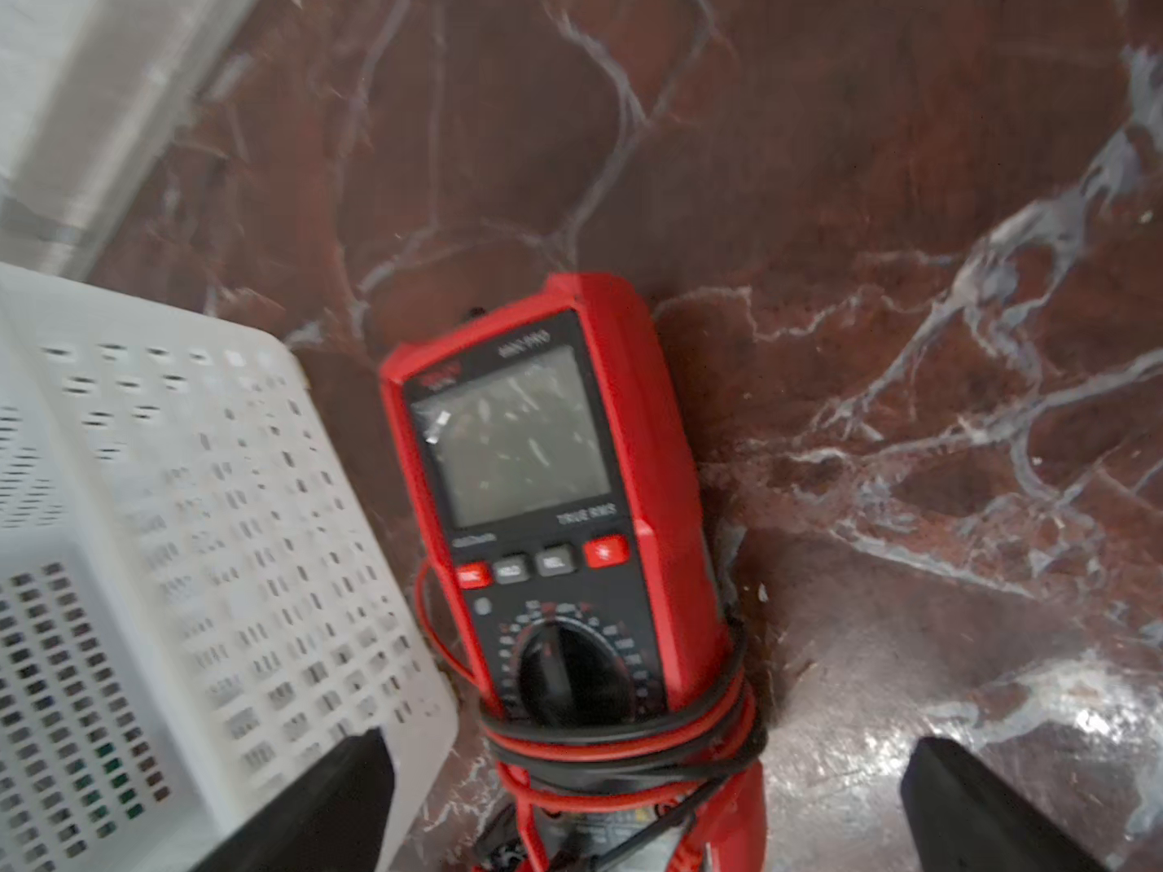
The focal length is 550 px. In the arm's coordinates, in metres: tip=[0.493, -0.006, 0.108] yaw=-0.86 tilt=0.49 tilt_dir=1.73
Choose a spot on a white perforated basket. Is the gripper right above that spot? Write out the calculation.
White perforated basket: pixel (148, 628)
Spot straight below the gripper: (767, 552)
Error right in the picture: about -0.137 m
Error up in the picture: about -0.004 m
Picture right, in the arm's axes = (cos(yaw), sin(yaw)) = (cos(-0.86), sin(-0.86)) = (0.652, -0.758)
Picture up, in the arm's axes = (-sin(yaw), cos(yaw)) = (0.758, 0.652)
Move = error right * picture right + error up * picture up = -0.137 * (0.652, -0.758) + (-0.004) * (0.758, 0.652) = (-0.092, 0.101) m
Goal = tip + move = (0.493, -0.006) + (-0.092, 0.101) = (0.401, 0.095) m
Distance to move = sqrt((-0.092)^2 + 0.101^2) = 0.137 m
Lined up (within 0.02 m)? 0.137 >= 0.02, so no
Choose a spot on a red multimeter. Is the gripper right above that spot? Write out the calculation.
Red multimeter: pixel (533, 407)
Spot straight below the gripper: (767, 552)
Error right in the picture: about -0.055 m
Error up in the picture: about 0.048 m
Picture right, in the arm's axes = (cos(yaw), sin(yaw)) = (cos(-0.86), sin(-0.86)) = (0.652, -0.758)
Picture up, in the arm's axes = (-sin(yaw), cos(yaw)) = (0.758, 0.652)
Move = error right * picture right + error up * picture up = -0.055 * (0.652, -0.758) + 0.048 * (0.758, 0.652) = (0.001, 0.073) m
Goal = tip + move = (0.493, -0.006) + (0.001, 0.073) = (0.494, 0.067) m
Distance to move = sqrt(0.001^2 + 0.073^2) = 0.073 m
Lined up (within 0.02 m)? 0.073 >= 0.02, so no
